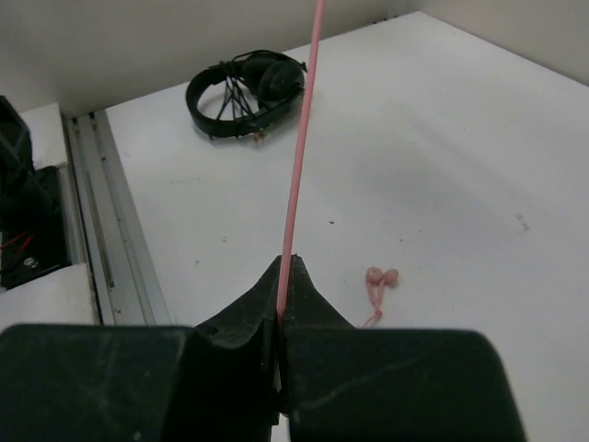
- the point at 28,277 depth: 38.8cm
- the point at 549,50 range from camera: 60.1cm
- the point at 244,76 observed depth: 58.1cm
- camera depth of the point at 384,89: 60.3cm
